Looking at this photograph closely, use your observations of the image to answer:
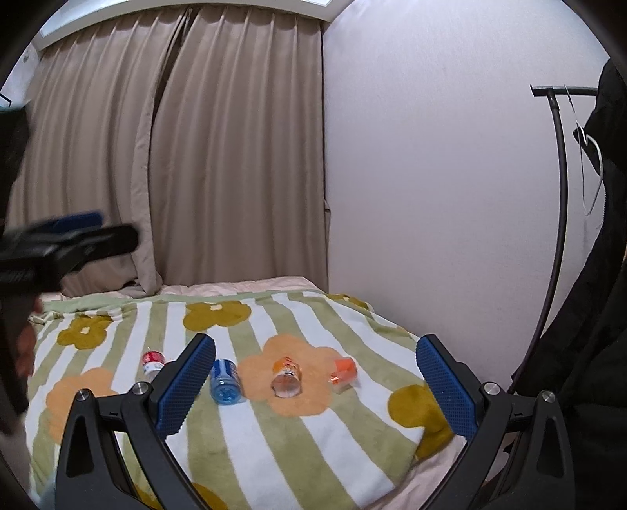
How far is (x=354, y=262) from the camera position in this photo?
1151 millimetres

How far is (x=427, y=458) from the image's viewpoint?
286mm

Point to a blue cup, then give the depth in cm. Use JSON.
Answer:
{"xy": [225, 380], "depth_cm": 41.6}

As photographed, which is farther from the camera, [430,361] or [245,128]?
[245,128]

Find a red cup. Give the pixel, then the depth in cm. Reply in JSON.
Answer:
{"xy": [153, 361], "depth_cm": 42.8}

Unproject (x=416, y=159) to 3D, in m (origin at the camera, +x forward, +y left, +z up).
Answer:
(0.730, -0.355, 0.375)

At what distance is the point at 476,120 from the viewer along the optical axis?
483 mm

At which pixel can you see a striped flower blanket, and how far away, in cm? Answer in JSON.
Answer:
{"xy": [313, 442], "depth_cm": 32.4}

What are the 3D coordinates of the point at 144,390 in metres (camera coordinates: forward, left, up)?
(0.063, 0.061, -0.044)

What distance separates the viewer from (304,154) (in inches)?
50.33

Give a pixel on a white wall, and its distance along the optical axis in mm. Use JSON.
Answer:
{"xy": [431, 176], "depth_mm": 689}

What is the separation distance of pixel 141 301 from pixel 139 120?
850mm

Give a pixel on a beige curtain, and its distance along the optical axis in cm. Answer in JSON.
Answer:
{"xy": [195, 157], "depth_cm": 104.5}

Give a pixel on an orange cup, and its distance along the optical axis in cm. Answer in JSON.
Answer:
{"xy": [287, 376], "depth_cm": 44.3}

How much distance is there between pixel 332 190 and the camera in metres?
1.258

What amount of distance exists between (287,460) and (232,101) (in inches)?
57.94

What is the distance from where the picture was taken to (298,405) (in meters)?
0.416

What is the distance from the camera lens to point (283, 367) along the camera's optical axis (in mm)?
464

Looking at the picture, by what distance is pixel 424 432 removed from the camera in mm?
321

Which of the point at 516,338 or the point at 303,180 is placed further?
the point at 303,180

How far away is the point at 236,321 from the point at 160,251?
2.299 feet

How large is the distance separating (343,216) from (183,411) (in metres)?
1.183

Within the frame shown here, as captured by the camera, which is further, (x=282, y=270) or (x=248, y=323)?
(x=282, y=270)
